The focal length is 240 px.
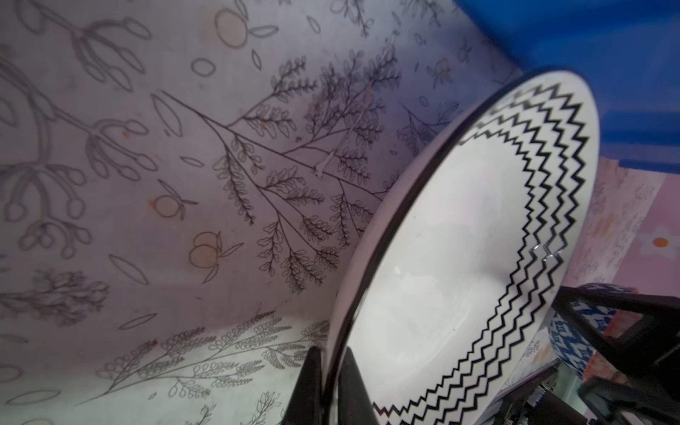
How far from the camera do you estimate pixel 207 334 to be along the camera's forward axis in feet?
0.318

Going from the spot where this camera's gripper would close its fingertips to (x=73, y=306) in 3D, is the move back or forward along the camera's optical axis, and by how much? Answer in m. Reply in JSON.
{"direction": "back", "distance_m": 0.021}

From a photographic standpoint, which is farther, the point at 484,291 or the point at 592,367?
the point at 592,367

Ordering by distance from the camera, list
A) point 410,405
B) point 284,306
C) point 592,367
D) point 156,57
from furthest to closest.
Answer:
point 592,367, point 410,405, point 284,306, point 156,57

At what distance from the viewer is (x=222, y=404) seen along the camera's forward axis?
0.364 feet

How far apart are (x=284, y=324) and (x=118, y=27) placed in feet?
0.366

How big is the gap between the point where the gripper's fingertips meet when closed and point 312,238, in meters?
0.047

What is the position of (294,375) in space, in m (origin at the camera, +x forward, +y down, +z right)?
(0.128, 0.077, -0.019)

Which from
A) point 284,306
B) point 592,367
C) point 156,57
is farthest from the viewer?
point 592,367

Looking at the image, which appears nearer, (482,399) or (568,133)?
(568,133)

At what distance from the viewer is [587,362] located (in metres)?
0.258

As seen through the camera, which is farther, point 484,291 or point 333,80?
point 484,291

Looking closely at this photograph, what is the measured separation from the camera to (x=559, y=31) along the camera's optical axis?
0.314 feet

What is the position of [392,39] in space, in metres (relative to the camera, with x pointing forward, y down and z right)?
(0.098, -0.070, 0.026)

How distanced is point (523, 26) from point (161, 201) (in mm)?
157

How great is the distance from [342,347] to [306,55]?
0.092 metres

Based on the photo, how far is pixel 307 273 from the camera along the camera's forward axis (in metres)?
0.112

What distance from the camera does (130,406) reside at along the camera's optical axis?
0.297ft

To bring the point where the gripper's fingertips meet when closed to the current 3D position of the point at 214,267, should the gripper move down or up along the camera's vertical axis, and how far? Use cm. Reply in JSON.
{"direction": "up", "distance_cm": 3.5}

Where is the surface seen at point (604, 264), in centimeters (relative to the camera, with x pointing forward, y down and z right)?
(40.9, 6.6, 47.3)

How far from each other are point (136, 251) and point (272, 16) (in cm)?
8.3

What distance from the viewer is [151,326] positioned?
0.086 metres

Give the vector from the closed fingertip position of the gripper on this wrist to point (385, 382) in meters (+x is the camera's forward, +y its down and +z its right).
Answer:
(0.063, 0.047, 0.037)

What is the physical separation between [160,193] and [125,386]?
7.0 cm

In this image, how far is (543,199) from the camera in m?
0.139

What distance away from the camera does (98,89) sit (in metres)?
0.062

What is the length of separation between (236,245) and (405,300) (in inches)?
4.03
